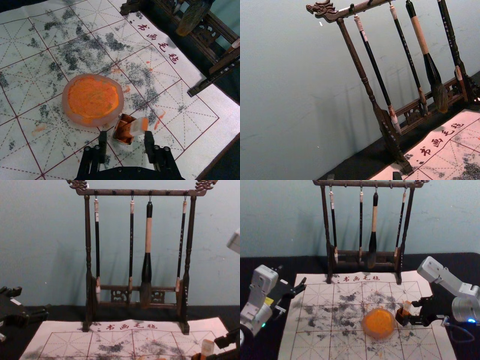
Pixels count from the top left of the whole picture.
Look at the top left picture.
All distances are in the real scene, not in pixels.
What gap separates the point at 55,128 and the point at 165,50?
0.269m

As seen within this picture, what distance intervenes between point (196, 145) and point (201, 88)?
3.99 inches

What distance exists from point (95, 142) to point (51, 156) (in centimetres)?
6.7

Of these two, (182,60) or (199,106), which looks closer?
(199,106)

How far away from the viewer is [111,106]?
0.802 feet

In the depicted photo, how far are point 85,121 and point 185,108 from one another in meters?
0.183

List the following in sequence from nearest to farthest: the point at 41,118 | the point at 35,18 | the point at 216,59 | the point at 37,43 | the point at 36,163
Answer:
the point at 36,163
the point at 41,118
the point at 216,59
the point at 37,43
the point at 35,18

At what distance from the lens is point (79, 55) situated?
297mm

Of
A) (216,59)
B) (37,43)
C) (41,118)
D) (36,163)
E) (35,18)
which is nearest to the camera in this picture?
(36,163)

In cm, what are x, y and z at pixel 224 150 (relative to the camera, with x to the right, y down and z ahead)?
(18.0, 10.3, 24.9)

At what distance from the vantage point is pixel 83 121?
23.0 cm

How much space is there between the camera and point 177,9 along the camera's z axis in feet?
0.901

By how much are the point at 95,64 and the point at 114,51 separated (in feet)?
0.163

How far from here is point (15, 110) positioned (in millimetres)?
238

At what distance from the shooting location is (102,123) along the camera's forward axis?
9.26 inches

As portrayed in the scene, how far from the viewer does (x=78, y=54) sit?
298 mm

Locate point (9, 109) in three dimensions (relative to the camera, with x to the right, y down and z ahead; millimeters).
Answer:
(-177, 32, 237)

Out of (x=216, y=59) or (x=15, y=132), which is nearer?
(x=15, y=132)

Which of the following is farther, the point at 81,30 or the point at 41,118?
the point at 81,30

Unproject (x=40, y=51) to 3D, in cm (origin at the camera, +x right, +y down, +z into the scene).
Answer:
(-15.4, -7.6, 28.9)

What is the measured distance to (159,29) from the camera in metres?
0.355

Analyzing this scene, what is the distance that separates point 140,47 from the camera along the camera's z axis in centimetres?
32.2
